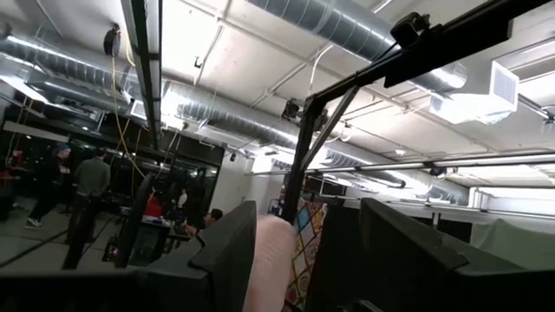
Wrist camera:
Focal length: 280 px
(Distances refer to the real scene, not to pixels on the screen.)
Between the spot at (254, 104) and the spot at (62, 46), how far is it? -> Between the spot at (62, 46) and the spot at (254, 104), the distance is 2.72 m.
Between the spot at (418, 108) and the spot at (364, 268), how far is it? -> Between the spot at (364, 268) and the spot at (418, 108), the distance is 2.03 m.
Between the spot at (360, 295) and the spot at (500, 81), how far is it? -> Between the spot at (500, 81) and the spot at (360, 295), the distance is 2.32 m.
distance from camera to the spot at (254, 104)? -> Measured from the camera, the spot at (254, 104) is 4.64 m away.
